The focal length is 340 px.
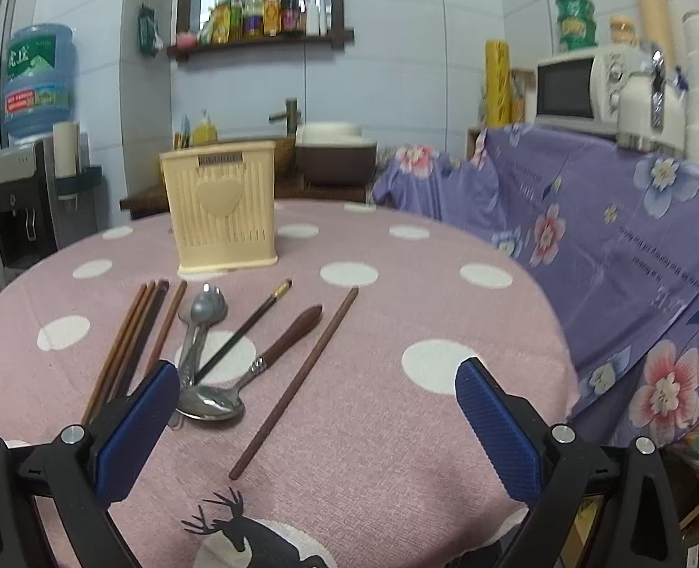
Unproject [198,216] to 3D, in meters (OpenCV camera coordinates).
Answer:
(-0.184, -0.081, 0.385)

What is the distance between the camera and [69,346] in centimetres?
24.6

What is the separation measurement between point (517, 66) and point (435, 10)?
41.6 centimetres

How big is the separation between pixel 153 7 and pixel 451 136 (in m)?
1.363

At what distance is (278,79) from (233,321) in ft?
4.058

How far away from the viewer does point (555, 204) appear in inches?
28.72

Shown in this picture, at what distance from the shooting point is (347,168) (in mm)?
906

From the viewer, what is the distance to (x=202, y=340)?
27.8 cm

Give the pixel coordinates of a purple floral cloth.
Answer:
(640,239)

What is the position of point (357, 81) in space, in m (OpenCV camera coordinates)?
(0.048, -0.814, 1.213)

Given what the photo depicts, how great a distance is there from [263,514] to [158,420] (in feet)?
0.326

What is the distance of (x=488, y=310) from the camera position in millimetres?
340

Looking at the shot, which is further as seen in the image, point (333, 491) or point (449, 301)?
point (449, 301)

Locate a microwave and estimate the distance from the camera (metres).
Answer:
[576,91], 0.700 metres

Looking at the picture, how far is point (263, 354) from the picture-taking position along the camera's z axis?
10.39 inches

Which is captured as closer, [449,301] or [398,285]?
[449,301]

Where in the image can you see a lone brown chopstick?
(300, 378)

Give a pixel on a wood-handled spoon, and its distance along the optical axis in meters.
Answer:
[286,345], 0.277 meters

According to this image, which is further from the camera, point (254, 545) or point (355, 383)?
point (355, 383)

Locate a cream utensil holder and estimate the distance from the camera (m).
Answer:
(223, 208), 0.389 m

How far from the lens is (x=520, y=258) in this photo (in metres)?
0.885

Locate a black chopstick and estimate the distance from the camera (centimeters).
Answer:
(239,333), 29.2 centimeters

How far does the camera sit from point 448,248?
0.511 metres
